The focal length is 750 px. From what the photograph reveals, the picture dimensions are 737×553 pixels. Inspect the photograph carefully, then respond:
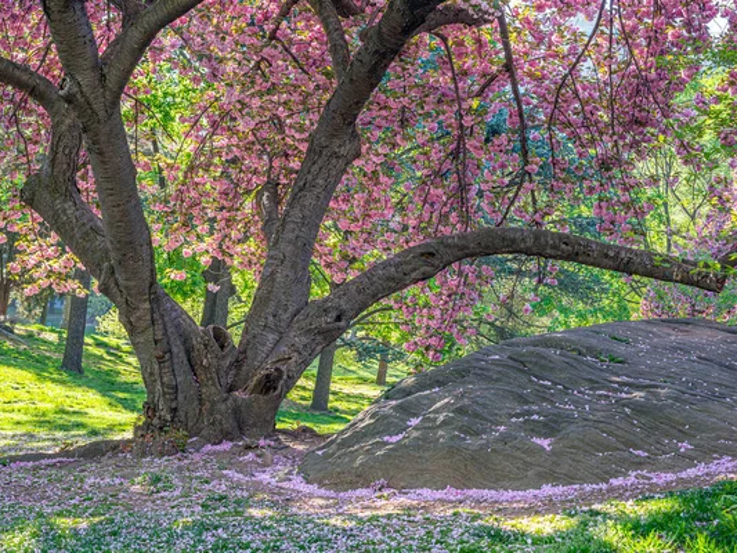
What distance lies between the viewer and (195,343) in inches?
420

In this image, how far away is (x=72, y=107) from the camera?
8.53 meters

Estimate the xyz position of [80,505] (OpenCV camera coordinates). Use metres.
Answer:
(-2.92, 2.33, 7.68)

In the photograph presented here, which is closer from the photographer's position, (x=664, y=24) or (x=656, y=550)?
(x=656, y=550)

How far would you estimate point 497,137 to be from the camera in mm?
11983

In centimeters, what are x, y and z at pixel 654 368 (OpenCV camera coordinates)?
(442, 142, 1164)

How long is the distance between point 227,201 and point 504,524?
9405mm

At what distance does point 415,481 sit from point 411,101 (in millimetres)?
5782

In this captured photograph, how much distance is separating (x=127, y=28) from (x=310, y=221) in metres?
3.73

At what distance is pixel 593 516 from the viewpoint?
5858 millimetres

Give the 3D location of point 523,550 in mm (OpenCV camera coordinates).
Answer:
(983, 1743, 4792)

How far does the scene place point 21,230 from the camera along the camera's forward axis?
42.3 feet

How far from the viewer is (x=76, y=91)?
8.45 metres

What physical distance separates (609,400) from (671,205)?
101 ft

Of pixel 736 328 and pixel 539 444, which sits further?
pixel 736 328

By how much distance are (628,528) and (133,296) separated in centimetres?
717

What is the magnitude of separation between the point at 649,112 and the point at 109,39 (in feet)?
27.7

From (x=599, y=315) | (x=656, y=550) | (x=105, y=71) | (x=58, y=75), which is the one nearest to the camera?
(x=656, y=550)

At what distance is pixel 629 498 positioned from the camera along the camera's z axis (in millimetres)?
7049

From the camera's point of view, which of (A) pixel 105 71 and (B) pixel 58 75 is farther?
(B) pixel 58 75

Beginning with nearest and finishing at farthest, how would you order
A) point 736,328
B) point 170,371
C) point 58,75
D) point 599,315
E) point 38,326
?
point 170,371 < point 58,75 < point 736,328 < point 599,315 < point 38,326

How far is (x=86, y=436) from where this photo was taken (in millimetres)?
15779

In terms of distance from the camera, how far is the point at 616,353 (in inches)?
479
